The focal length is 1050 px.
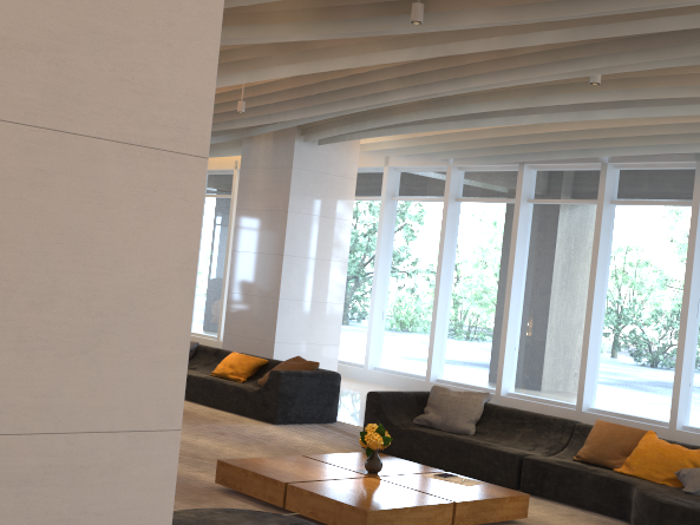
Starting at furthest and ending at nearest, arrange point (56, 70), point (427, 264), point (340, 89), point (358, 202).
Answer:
1. point (358, 202)
2. point (427, 264)
3. point (340, 89)
4. point (56, 70)

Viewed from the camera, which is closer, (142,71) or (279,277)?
(142,71)

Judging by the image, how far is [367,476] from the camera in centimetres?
757

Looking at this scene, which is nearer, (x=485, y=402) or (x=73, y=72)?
(x=73, y=72)

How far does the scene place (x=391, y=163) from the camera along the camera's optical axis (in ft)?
55.4

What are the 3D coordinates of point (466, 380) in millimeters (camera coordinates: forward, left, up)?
(15632, -1744, -1767)

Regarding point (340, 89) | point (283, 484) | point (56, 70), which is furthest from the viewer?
point (340, 89)

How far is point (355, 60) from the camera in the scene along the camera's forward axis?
366 inches

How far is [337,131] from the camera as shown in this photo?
13.8 meters

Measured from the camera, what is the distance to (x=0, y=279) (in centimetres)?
207

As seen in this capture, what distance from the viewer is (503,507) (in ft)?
23.8

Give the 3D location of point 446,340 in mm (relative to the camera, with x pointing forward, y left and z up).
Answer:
(15997, -1477, -1193)

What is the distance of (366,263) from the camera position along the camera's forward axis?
1745 centimetres

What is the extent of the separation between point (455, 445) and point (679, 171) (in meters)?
6.00

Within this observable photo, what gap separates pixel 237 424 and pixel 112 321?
8.73 meters

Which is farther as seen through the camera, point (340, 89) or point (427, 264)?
point (427, 264)

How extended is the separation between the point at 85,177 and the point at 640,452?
6.94 m

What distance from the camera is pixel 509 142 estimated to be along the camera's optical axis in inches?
564

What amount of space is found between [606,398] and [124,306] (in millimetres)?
12330

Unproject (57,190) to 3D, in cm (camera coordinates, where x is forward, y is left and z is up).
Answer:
(214, 60, 15)

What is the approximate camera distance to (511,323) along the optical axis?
1493 centimetres

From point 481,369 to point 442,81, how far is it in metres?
6.41

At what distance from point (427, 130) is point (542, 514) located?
19.7ft
